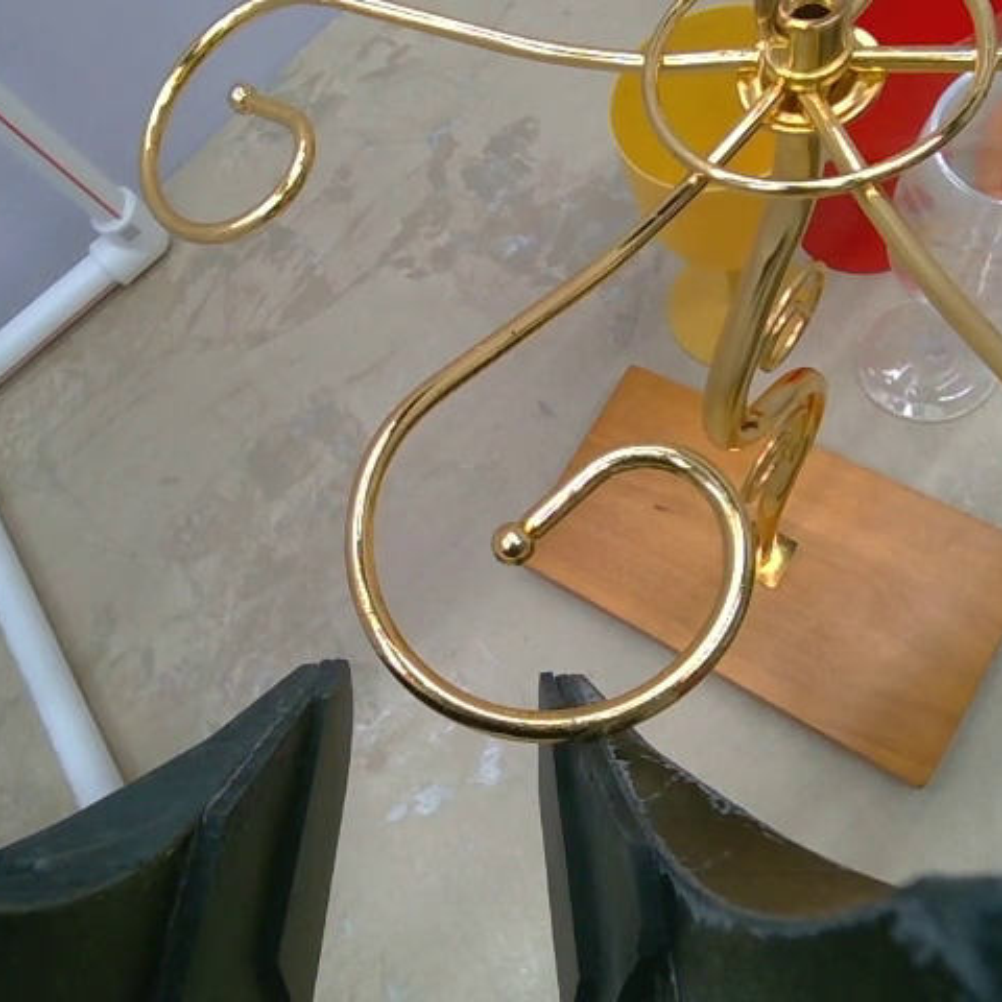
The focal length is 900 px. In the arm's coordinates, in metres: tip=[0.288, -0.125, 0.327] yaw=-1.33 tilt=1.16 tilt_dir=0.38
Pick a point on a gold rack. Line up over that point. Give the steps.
Gold rack: at (815, 67)
Going straight down, the gripper lands at: (659, 738)
Gap right in the picture ≈ 0.068 m
Gap up in the picture ≈ 0.092 m
Picture right, in the arm's axes = (cos(yaw), sin(yaw)) = (cos(-1.33), sin(-1.33)) = (0.238, -0.971)
Picture up, in the arm's axes = (-sin(yaw), cos(yaw)) = (0.971, 0.238)
Move = gap right × picture right + gap up × picture up = 0.068 × (0.238, -0.971) + 0.092 × (0.971, 0.238) = (0.106, -0.044) m
New position = tip + move = (0.288, -0.125) + (0.106, -0.044) = (0.394, -0.169) m
Distance to move = √(0.106² + (-0.044)²) = 0.115 m
Lined up before the move (within 0.02 m)? 0.115 ≥ 0.02, so no
